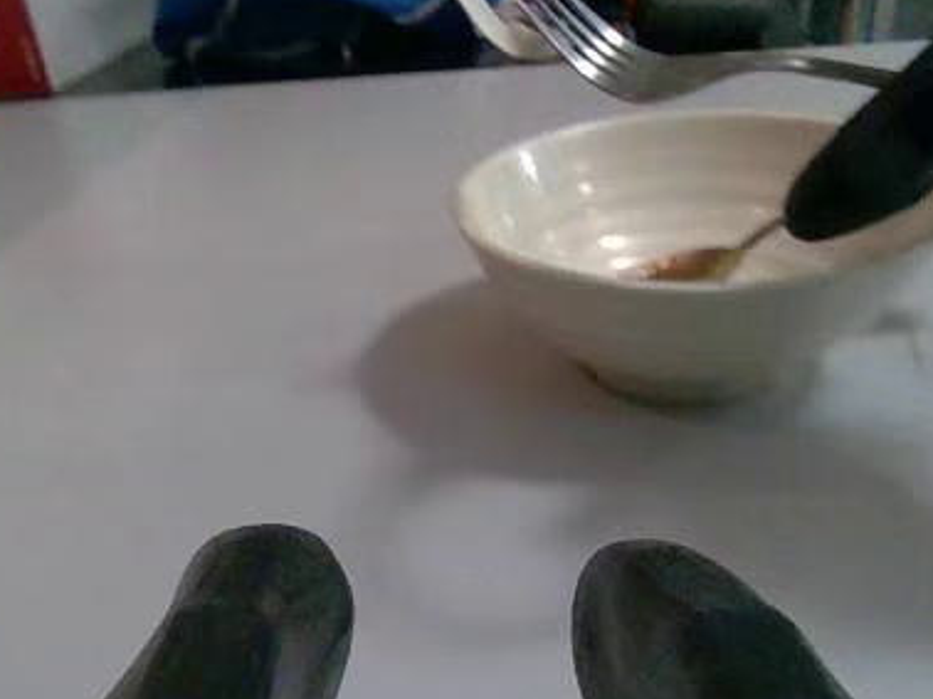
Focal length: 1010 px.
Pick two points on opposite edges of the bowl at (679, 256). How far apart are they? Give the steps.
Actual span ≈ 12.4 cm
Endpoints: (475, 256), (926, 256)
Span in the image = 926 - 475 = 451 px
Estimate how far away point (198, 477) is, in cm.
32.8
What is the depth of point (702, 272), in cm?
33.0
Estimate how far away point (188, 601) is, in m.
0.082
